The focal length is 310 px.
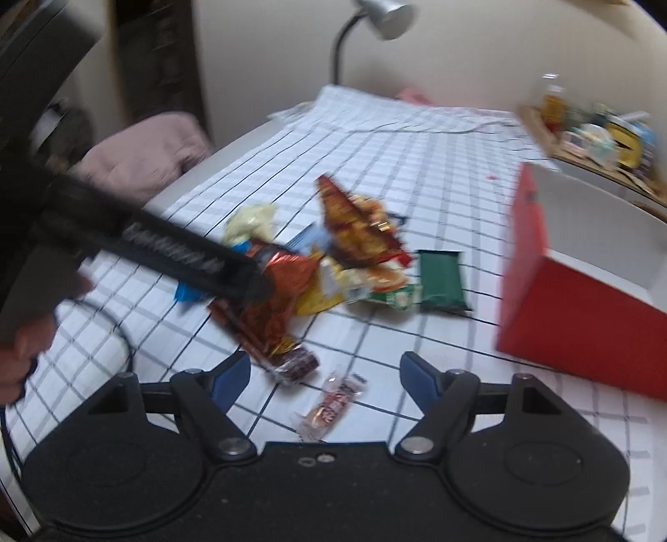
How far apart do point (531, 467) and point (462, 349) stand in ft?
0.750

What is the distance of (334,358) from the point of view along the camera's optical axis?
25.6 cm

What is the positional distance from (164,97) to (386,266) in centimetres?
371.3

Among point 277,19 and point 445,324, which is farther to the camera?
point 277,19

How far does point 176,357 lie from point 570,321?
33.7cm

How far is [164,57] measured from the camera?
7.401 ft

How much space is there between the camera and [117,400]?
0.072 m

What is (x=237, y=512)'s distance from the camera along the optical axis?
1.54 inches

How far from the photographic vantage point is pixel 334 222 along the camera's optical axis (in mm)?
281

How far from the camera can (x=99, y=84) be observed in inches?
50.79

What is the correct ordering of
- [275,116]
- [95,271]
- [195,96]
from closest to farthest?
[95,271], [275,116], [195,96]

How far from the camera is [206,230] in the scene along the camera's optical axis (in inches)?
15.71

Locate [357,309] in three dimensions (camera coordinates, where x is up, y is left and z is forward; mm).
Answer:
(-24, -29, 293)

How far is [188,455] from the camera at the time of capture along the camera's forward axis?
0.051m

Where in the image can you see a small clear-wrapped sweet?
[329,407]

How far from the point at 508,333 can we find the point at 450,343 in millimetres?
55

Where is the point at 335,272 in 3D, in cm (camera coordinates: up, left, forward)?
(1.1, -0.7, 28.6)

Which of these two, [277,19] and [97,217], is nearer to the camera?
[97,217]
